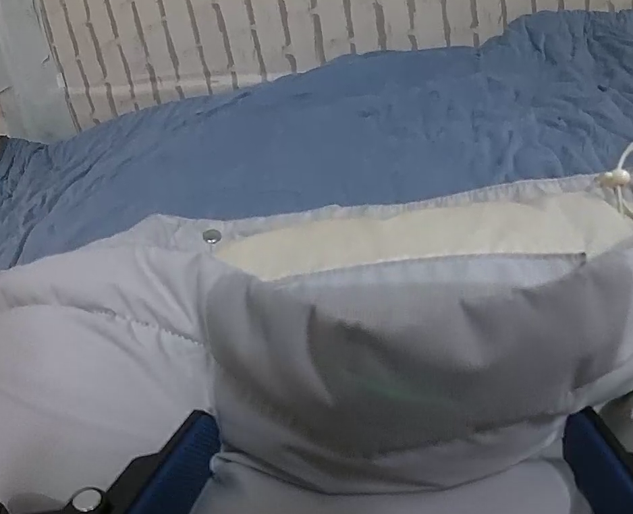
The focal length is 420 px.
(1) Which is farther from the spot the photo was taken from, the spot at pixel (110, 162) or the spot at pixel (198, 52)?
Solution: It's the spot at pixel (198, 52).
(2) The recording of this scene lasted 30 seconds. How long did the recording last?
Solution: 30 seconds
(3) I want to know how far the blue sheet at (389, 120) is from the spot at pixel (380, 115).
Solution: I'd say 3.6 centimetres.
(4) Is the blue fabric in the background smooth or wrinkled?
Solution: Wrinkled
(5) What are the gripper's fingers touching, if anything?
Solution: They appear to be touching a pale grey, puffy piece of fabric.
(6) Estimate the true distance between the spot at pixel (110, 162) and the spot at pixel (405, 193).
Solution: They're about 73.6 centimetres apart.
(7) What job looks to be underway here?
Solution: Handling or folding a garment
